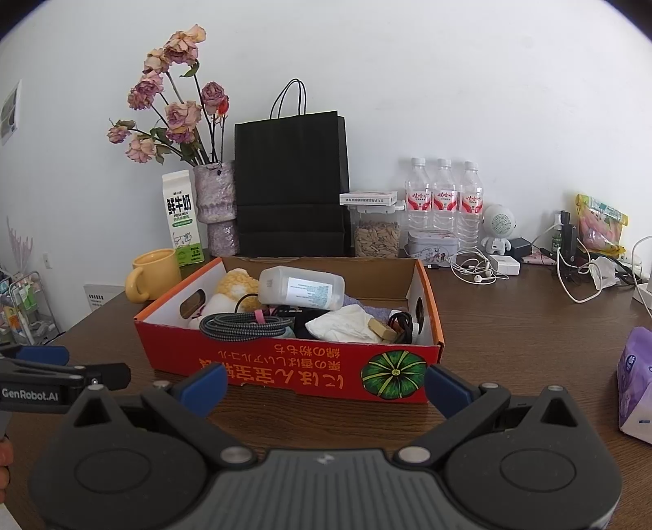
Q: How far into the scene is the seed jar @ (x=377, y=236), counting from the camera?
a) 35 cm
b) 63 cm
c) 112 cm
d) 20 cm
A: b)
Q: Camera-to-red cardboard box @ (x=286, y=367) range?
a) 28 cm
b) 53 cm
A: a)
Q: depth of point (x=405, y=415)
a) 26 cm
b) 42 cm
A: a)
Q: Determine whether point (x=334, y=346) is positioned at a distance of less than 20 cm from the camera.
a) No
b) Yes
A: a)
Q: Compute the depth of point (x=387, y=78) in camera coordinates.
a) 120 cm
b) 57 cm
A: b)
Q: Check whether the distance from the camera to point (x=371, y=347) exceeds 40 cm.
a) Yes
b) No
A: b)
Q: Give the depth of point (x=325, y=288) relative to the camera.
a) 34 cm
b) 20 cm
A: a)
